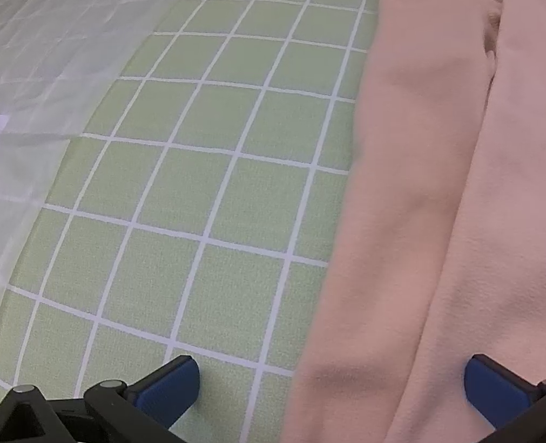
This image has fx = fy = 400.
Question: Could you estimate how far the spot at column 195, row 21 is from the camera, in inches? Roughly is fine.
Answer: 10 inches

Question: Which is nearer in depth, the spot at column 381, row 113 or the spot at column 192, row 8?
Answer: The spot at column 381, row 113

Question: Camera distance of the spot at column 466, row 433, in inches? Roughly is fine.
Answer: 5 inches

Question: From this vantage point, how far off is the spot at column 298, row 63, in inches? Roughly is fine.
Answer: 9 inches

